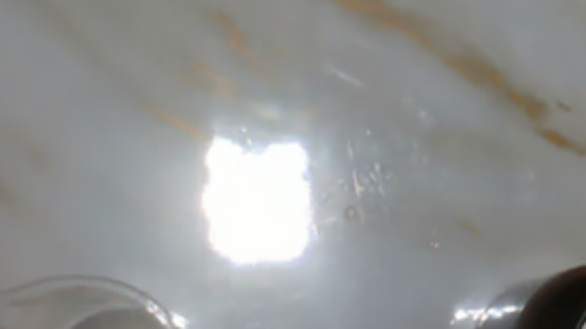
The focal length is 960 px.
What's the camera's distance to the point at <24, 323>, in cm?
About 32.7 centimeters
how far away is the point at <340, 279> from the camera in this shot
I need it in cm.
About 33.1 centimeters
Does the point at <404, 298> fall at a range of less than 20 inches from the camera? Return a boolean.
True
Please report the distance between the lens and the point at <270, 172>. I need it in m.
About 0.338 meters
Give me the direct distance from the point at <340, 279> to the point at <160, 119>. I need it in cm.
About 8.2 centimeters
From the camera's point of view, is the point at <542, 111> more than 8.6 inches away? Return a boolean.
True
